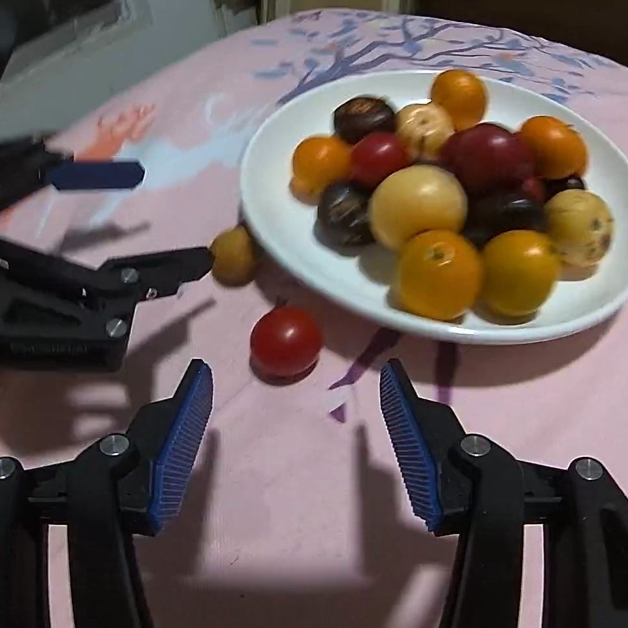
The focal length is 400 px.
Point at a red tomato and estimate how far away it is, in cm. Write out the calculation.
Location: (287, 335)
Edge pixels: (286, 305), (286, 378)
Apparent span = 378 - 305 = 73 px
Real span ~ 3.1 cm
Depth = focal length * real span / apparent span = 400 * 3.1 / 73 = 17.0 cm
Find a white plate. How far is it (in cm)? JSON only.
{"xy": [272, 153], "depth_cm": 25.4}
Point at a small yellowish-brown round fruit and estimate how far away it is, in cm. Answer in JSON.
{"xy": [421, 197], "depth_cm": 16.2}
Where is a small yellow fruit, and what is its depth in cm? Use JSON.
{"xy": [232, 247], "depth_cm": 20.4}
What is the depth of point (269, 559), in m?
0.120
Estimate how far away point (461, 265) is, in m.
0.149
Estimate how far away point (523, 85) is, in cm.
35.6
